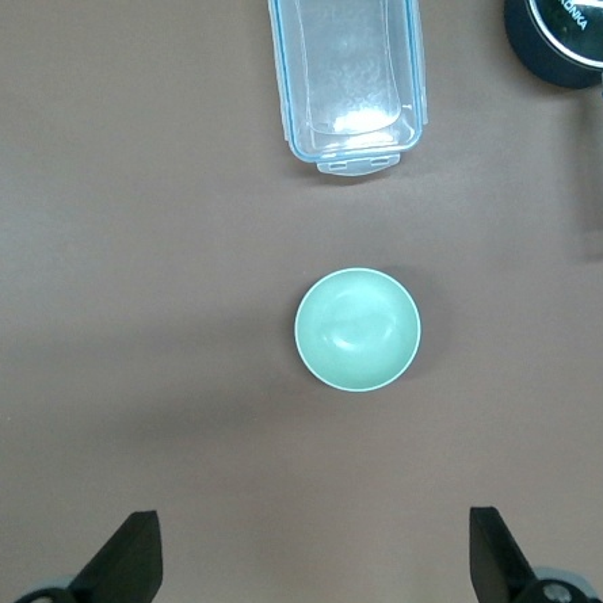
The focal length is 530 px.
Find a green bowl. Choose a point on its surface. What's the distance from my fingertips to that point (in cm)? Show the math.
Where the fingertips would meet: at (315, 518), depth ~ 16.4 cm
Green bowl: at (357, 319), depth ~ 59.9 cm
Ahead = object depth - fingertip depth = 59.9 - 16.4 = 43.5 cm
Right of the fingertips ~ 1.8 cm
Down from the fingertips ~ -6.9 cm
Total distance = sqrt(ahead**2 + right**2 + down**2) = sqrt(43.5**2 + 1.8**2 + (-6.9)**2) = 44.1 cm
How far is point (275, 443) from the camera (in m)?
0.63
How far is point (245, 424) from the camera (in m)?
0.63
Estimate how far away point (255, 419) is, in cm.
62.6
